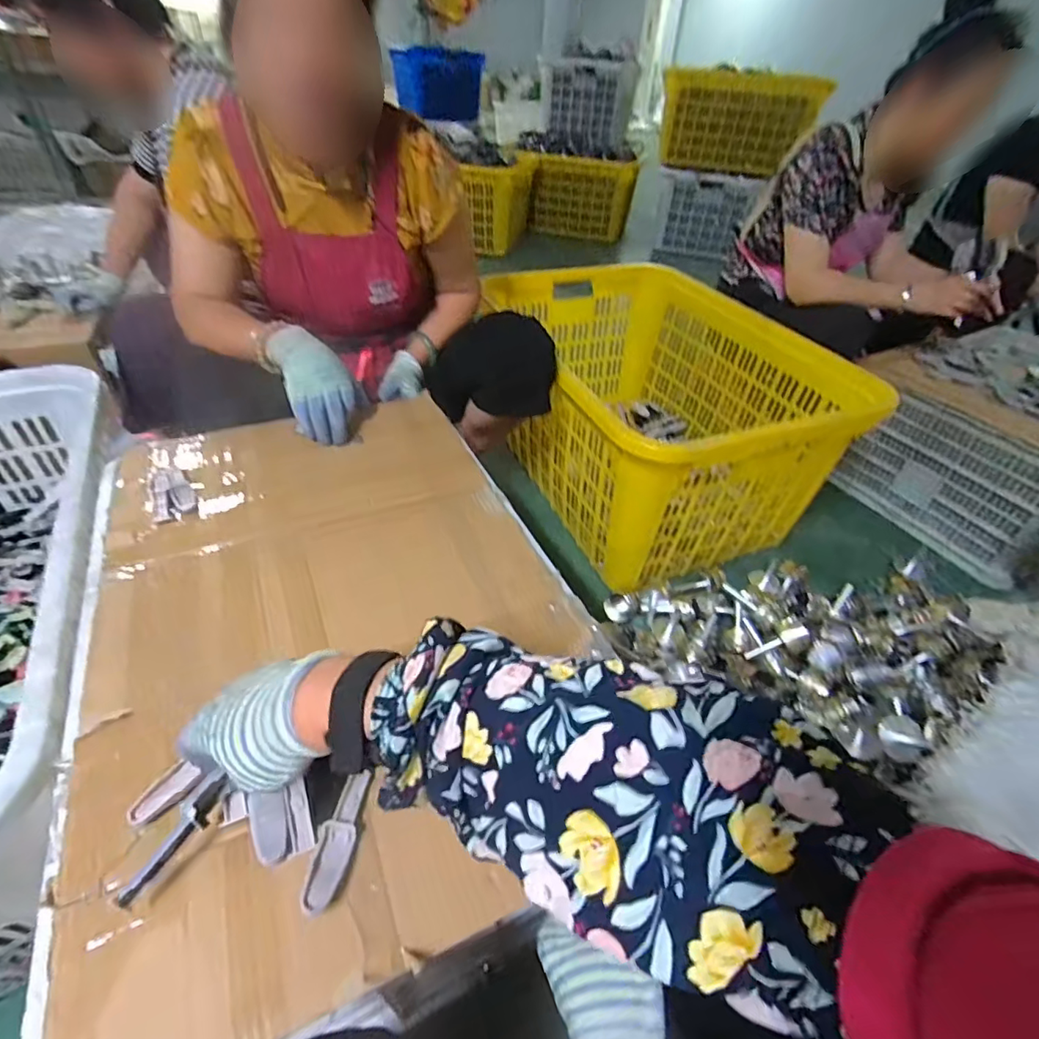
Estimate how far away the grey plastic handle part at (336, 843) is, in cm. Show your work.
Edges: (355, 774), (318, 914)
Physical size ≈ 10.0 cm
Size in pixels = sqrt((355 - 318)^2 + (914 - 774)^2) = 145 px
Focal length ≈ 530 px
Depth = focal length * physical size / size in pixels = 530 * 10.0 / 145 = 36.6 cm
